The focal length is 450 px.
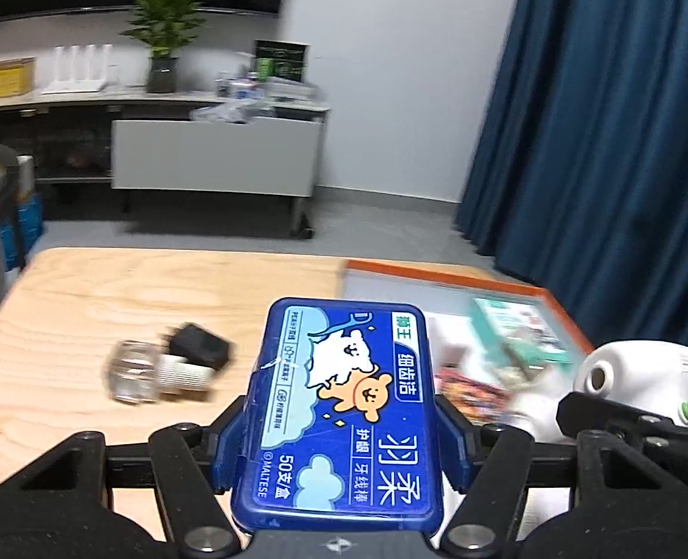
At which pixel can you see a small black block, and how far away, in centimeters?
(200, 347), 33.7 centimeters

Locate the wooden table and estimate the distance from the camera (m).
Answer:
(104, 302), 0.397 m

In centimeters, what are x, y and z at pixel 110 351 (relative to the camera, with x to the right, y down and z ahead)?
(-20.0, 5.9, 34.1)

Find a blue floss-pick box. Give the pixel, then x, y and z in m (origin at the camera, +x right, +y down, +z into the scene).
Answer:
(344, 409), at (0.000, 0.038, 0.126)

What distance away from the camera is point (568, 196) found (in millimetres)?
1322

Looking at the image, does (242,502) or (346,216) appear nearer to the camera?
(242,502)

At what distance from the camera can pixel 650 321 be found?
3.309 ft

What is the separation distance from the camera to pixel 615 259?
1.110 m

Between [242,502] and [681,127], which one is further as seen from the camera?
[681,127]

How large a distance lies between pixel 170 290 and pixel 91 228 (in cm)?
111.5

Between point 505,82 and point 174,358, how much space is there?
166.9 cm

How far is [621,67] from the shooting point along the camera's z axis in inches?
41.29

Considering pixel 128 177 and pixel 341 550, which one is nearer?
pixel 341 550

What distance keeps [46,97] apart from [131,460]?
152.3 centimetres

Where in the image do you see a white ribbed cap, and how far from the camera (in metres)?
[185, 373], 0.309 metres

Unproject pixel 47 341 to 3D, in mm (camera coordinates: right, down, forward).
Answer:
(-264, 51, 330)

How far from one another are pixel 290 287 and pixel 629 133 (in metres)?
1.172

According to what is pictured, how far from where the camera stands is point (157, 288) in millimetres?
436

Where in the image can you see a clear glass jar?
[134,373]

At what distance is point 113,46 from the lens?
1304mm

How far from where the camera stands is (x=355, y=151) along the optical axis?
5.895 ft

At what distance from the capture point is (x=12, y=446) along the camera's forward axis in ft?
0.757
